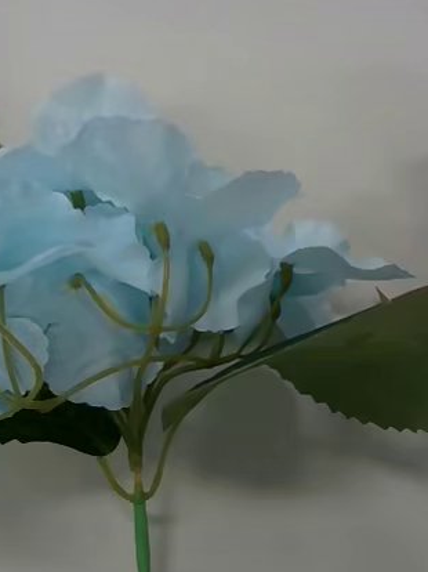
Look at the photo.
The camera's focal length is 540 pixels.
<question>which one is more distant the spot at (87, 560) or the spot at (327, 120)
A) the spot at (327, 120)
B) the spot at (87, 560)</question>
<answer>A</answer>
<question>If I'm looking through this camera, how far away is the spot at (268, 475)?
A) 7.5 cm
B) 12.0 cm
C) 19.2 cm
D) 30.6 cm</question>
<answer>C</answer>
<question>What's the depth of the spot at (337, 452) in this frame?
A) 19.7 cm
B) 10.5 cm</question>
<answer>A</answer>
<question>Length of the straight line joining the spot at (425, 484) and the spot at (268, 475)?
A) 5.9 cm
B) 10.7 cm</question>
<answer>A</answer>
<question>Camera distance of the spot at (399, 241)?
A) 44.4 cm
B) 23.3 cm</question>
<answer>B</answer>
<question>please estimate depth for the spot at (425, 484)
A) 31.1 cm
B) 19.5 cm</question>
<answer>B</answer>
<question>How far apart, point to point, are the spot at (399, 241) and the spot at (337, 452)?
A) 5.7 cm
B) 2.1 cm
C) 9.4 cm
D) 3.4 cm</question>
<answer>C</answer>
